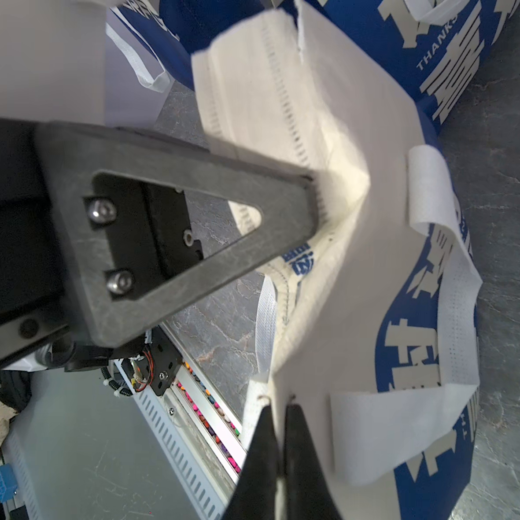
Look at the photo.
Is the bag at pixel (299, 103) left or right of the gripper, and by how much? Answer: Taken left-right from the claw, the bag at pixel (299, 103) is located 0.006 meters to the right.
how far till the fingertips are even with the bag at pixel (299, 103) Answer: Looking down the gripper's axis, the fingertips are behind the bag at pixel (299, 103) by 0.033 meters.
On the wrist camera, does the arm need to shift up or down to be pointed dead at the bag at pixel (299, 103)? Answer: To aim directly at the bag at pixel (299, 103), the end effector must shift, in its own camera frame, up.
